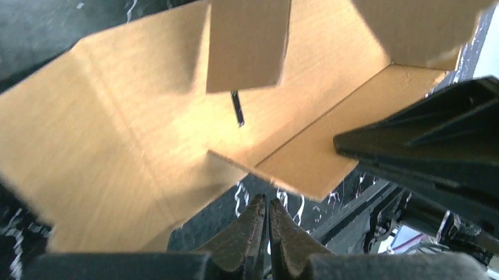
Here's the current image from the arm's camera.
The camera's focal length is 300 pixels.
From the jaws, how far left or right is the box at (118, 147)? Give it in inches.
Left by 2.2 in
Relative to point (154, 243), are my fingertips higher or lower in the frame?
Higher
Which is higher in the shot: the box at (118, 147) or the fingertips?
The box at (118, 147)
